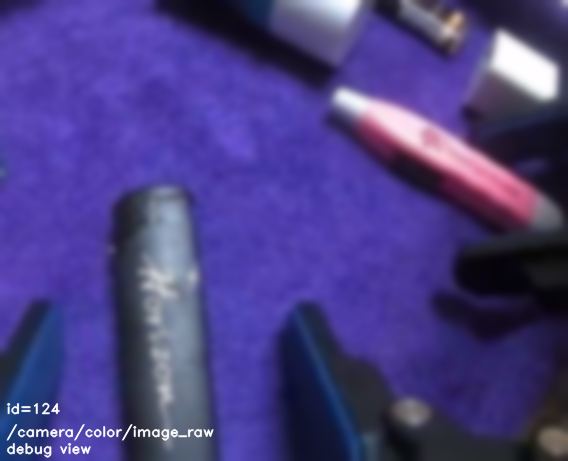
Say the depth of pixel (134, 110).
roughly 15.0 centimetres
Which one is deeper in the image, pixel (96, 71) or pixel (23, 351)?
pixel (96, 71)
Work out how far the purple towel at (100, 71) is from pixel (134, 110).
roughly 2.1 centimetres
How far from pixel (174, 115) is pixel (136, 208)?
roughly 4.1 centimetres
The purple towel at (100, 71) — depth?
roughly 15.4 centimetres
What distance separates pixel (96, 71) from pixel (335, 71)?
roughly 8.3 centimetres
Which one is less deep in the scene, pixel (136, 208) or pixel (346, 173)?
pixel (136, 208)
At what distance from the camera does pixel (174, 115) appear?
roughly 15.2 centimetres
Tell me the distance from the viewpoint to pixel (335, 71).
roughly 17.4 centimetres
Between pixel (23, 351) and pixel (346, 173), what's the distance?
roughly 10.5 centimetres
